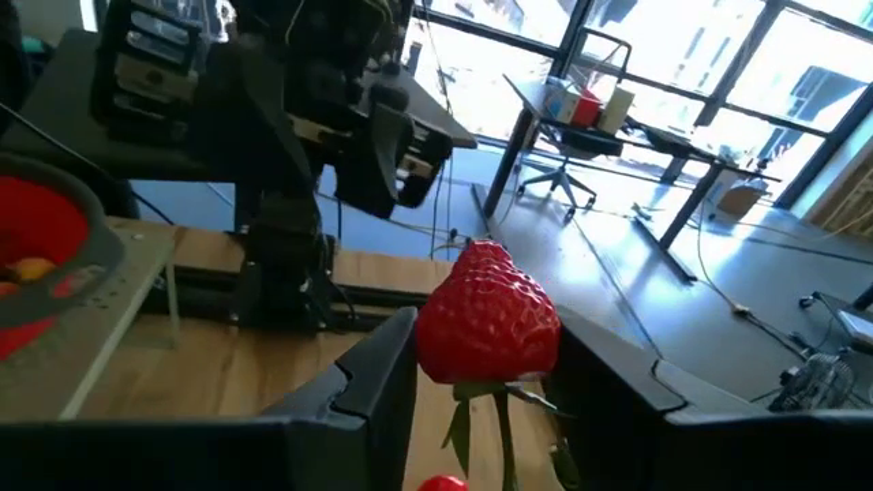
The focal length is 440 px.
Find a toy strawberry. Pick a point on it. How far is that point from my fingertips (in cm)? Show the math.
Where the fingertips would meet: at (487, 321), depth ≈ 10.9 cm
Toy strawberry: at (489, 322), depth ≈ 8.6 cm
Forward = object depth - fingertip depth = 8.6 - 10.9 = -2.3 cm
Right of the fingertips ≈ -0.2 cm
Down from the fingertips ≈ -0.4 cm
Total distance = sqrt(forward^2 + right^2 + down^2) = sqrt((-2.3)^2 + (-0.2)^2 + (-0.4)^2) = 2.3 cm
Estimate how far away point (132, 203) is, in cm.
69.7
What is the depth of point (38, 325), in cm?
30.1
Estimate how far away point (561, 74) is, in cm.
353.3
